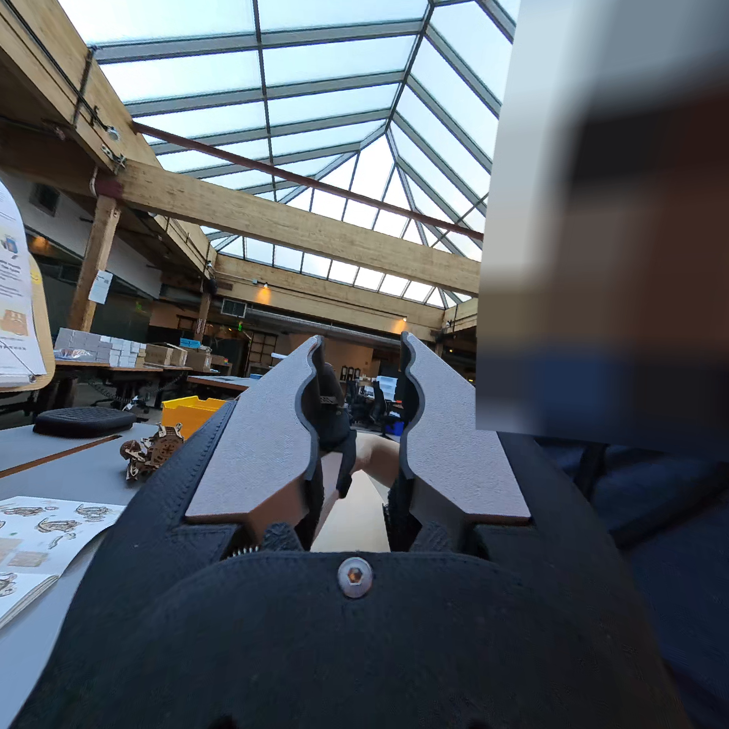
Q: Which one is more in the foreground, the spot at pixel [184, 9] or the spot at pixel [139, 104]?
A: The spot at pixel [184, 9] is the nearer one.
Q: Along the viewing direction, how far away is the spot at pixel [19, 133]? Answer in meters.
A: About 3.78 m from the camera.
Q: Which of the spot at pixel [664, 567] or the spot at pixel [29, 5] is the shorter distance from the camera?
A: the spot at pixel [664, 567]
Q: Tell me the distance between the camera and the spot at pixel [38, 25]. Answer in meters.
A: The depth is 2.72 m.
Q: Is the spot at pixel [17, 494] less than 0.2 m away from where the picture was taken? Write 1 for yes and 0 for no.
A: 0
